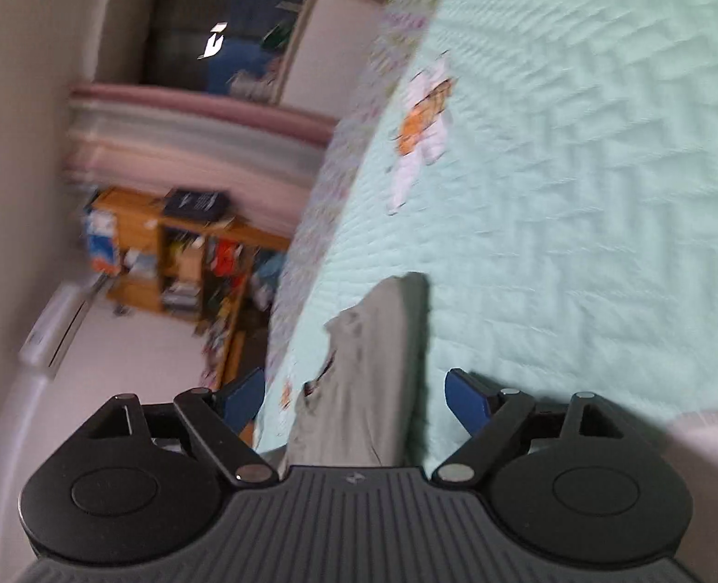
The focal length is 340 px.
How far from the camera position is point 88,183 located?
195.7cm

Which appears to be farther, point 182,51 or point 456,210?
point 182,51

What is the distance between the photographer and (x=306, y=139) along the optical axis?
1950 mm

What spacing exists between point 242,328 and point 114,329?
3.870 feet

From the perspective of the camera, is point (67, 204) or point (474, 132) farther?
point (67, 204)

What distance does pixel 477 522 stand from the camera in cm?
4.3

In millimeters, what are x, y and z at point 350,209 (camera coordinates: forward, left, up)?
(448, 12, 109)

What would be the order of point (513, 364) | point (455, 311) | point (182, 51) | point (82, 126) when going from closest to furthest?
point (513, 364) → point (455, 311) → point (82, 126) → point (182, 51)

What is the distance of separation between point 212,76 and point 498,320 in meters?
2.995

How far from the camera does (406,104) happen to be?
311mm

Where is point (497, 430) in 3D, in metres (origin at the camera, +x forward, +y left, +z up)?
(0.068, -0.031, -0.031)

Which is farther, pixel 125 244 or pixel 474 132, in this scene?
pixel 125 244

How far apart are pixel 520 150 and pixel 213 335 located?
2.536m

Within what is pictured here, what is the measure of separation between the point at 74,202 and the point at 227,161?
1558 millimetres

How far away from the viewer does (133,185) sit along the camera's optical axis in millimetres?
2008

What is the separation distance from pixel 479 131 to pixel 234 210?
2250 millimetres

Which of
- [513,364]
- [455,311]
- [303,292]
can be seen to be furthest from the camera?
[303,292]

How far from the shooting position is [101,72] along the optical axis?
5.179 feet

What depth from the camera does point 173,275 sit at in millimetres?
2291

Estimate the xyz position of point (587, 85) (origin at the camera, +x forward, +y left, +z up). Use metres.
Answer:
(0.084, -0.080, 0.072)

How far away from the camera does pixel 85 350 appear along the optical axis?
79.20 inches

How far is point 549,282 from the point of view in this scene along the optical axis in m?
0.096

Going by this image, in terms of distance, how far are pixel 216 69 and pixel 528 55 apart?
291.7 centimetres
